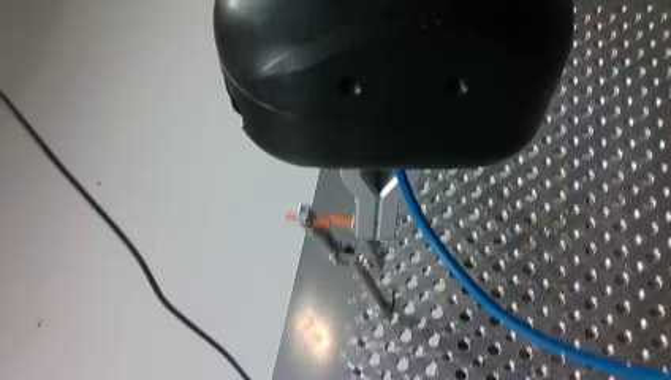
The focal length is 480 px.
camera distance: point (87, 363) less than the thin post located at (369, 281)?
nope
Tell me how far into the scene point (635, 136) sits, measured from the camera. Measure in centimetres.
37.0 cm
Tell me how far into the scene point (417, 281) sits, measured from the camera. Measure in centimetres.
36.0 cm
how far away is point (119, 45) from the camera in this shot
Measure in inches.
56.3 in
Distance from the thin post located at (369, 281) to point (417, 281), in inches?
3.2 in
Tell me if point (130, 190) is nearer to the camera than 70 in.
yep
